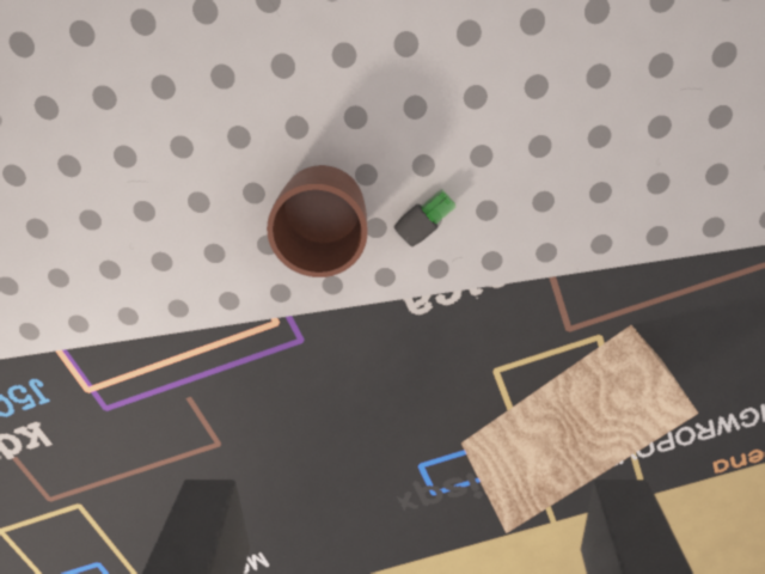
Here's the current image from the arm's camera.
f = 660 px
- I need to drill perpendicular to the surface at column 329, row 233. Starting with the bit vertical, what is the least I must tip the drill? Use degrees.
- 0 deg
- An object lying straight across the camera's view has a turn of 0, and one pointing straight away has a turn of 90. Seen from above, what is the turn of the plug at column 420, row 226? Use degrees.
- 43 deg
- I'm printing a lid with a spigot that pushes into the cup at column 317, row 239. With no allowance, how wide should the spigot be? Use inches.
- 2 inches
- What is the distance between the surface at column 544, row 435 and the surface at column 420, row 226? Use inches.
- 6 inches
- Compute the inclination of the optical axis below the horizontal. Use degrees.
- 63 deg
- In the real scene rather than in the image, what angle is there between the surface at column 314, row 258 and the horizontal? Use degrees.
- 87 deg
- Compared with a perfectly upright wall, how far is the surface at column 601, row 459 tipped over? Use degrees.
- 33 deg
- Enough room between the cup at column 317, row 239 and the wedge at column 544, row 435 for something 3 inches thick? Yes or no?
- yes
